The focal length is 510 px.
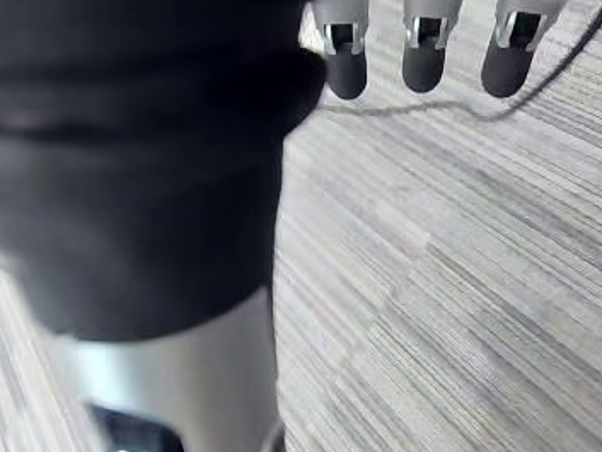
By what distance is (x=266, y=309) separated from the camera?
8.2 centimetres

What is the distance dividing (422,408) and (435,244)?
20.8 centimetres

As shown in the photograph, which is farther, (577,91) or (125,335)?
(577,91)

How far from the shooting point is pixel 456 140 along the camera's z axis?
0.704 metres

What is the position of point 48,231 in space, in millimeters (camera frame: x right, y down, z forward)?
(-31, 0, 66)

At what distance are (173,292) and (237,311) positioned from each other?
1.0 centimetres

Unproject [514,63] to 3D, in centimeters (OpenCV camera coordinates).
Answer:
(6.9, -5.2, 15.9)

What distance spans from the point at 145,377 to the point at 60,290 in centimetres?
1.7

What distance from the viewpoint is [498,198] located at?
64.7 centimetres

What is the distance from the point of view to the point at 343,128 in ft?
2.743

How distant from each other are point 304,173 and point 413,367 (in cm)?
36.6

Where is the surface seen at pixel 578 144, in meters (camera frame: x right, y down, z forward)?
(0.340, -0.100, 0.603)

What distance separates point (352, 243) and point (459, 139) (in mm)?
218

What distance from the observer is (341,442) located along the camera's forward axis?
0.711m

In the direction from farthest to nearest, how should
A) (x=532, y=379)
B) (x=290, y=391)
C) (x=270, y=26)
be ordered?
(x=290, y=391)
(x=532, y=379)
(x=270, y=26)

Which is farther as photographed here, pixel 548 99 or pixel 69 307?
pixel 548 99

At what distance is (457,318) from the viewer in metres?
0.643

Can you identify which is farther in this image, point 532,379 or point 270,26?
point 532,379

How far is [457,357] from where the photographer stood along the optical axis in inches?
24.90

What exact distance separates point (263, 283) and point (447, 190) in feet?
2.130

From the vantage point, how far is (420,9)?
0.151m

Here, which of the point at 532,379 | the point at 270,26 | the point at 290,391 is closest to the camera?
the point at 270,26

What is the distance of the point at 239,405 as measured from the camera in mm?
82
